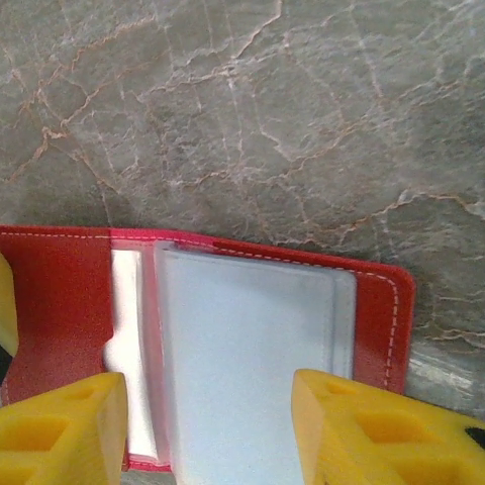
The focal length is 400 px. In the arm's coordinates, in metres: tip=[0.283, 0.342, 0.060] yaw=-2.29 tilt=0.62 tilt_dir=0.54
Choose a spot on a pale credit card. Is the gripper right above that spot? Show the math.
Pale credit card: at (241, 354)
Spot straight below the gripper: (264, 335)
Offset right in the picture ~ -0.008 m
Offset up in the picture ~ -0.008 m
Picture right, in the arm's axes = (cos(yaw), sin(yaw)) = (cos(-2.29), sin(-2.29)) = (-0.659, -0.752)
Picture up, in the arm's axes = (-sin(yaw), cos(yaw)) = (0.752, -0.659)
Move = offset right * picture right + offset up * picture up = -0.008 * (-0.659, -0.752) + (-0.008) * (0.752, -0.659) = (-0.001, 0.011) m
Goal = tip + move = (0.283, 0.342) + (-0.001, 0.011) = (0.282, 0.353) m
Distance to move = sqrt((-0.001)**2 + 0.011**2) = 0.011 m
Lined up (within 0.02 m)? 0.011 < 0.02, so yes
